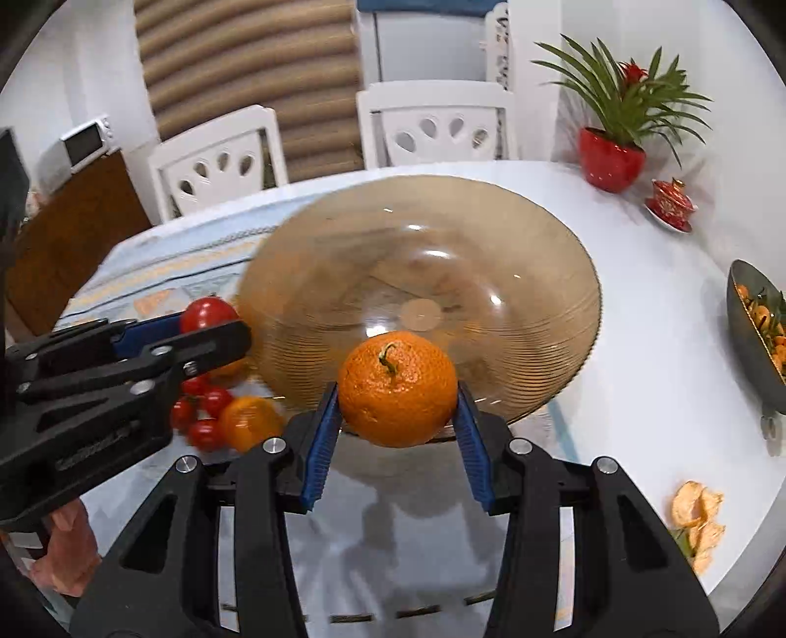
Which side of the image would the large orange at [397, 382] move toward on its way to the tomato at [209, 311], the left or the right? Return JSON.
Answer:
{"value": "left"}
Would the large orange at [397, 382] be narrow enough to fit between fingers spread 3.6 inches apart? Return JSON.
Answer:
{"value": true}
